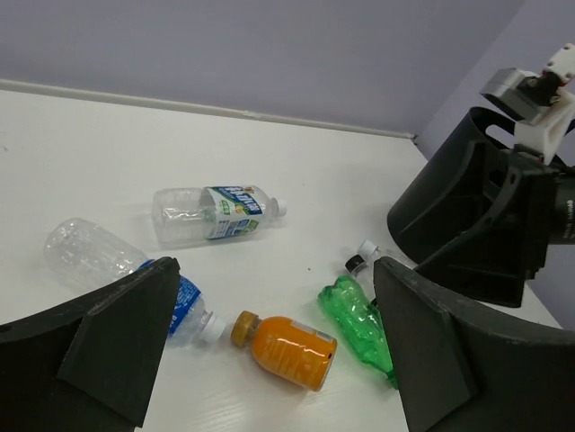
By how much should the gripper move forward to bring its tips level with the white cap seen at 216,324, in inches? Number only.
3.0
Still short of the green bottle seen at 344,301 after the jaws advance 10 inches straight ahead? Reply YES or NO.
NO.
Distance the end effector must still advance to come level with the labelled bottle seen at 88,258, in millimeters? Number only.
134
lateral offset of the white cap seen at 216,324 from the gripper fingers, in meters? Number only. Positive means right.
-0.075
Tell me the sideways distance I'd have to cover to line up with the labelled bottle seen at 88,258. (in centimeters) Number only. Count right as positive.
-22.1
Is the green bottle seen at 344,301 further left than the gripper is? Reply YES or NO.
NO.
